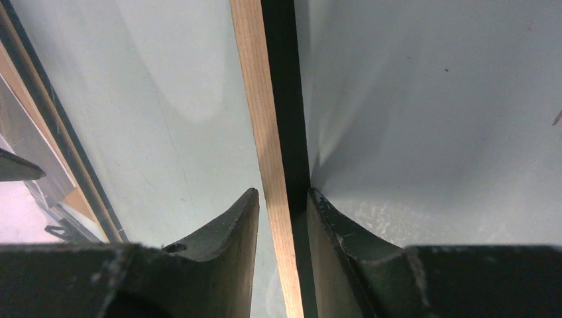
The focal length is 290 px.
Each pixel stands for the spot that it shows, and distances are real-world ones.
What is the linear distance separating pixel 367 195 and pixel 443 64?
62 millimetres

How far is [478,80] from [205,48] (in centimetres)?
12.1

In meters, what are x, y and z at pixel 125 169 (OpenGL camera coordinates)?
(-0.158, -0.009, -0.284)

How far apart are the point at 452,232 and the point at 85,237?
640mm

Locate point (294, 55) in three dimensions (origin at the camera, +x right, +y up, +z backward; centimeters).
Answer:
(0.5, 4.2, -11.5)

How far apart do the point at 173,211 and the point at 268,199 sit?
15.5 centimetres

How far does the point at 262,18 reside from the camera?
0.340 feet

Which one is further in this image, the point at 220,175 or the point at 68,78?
the point at 68,78

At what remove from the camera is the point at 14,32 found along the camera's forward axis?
288 millimetres

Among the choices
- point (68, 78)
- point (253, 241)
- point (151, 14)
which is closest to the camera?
point (253, 241)

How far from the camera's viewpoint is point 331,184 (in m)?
0.138

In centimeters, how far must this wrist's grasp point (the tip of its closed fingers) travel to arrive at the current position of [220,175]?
5.9

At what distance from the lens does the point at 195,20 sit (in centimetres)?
14.2

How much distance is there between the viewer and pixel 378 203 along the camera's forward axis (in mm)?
127

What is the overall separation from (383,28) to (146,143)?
20.3 cm

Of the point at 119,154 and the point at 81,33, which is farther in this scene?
the point at 119,154

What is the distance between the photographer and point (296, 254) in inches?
5.93

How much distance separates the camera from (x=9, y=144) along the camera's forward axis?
1.888ft

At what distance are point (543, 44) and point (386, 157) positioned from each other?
0.057 metres

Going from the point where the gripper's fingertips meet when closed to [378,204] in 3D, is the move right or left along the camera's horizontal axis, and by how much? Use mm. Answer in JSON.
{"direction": "right", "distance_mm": 43}

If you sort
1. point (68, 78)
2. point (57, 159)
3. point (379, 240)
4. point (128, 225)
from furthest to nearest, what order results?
point (57, 159) > point (128, 225) > point (68, 78) > point (379, 240)

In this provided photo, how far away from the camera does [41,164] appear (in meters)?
0.489

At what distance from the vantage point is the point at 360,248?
0.071m

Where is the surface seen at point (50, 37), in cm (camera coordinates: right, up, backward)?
(-20.5, 10.8, -24.8)

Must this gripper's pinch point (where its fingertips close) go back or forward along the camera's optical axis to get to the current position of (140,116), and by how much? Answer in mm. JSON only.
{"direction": "forward", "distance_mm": 69}

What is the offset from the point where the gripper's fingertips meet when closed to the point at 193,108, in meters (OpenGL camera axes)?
(-0.054, 0.049, -0.024)

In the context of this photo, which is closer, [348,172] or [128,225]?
[348,172]
